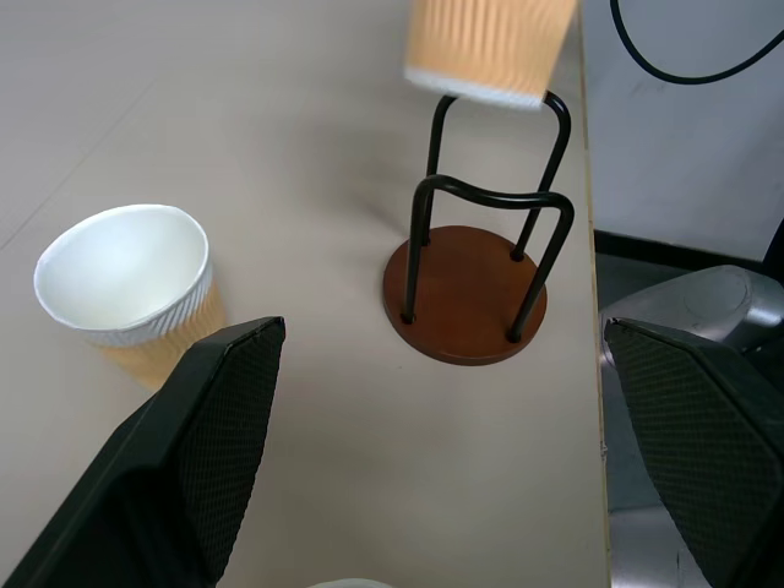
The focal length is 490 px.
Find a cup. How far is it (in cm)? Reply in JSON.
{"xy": [124, 278], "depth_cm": 24.7}
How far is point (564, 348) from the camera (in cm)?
30.0
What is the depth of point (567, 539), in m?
0.244
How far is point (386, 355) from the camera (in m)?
0.293
